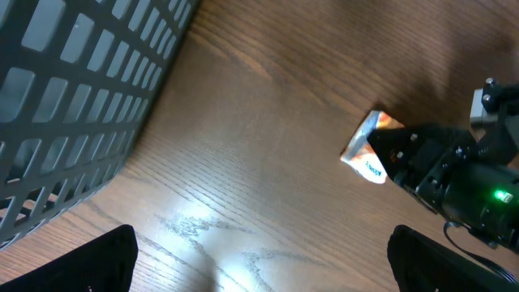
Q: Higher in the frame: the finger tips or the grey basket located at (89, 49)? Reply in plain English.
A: In the frame, the grey basket located at (89, 49) appears higher than the finger tips.
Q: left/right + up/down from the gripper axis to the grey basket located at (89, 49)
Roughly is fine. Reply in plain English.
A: The alignment correction needed for the grey basket located at (89, 49) in gripper coordinates is 0.10 m left and 0.06 m up.
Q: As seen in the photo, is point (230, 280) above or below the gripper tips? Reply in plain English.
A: Point (230, 280) appears below the gripper tips in the photo.
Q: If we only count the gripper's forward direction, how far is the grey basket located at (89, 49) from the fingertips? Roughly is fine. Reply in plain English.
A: Measured along the approach axis, the fingertips are short of the grey basket located at (89, 49) by 0.09 m.
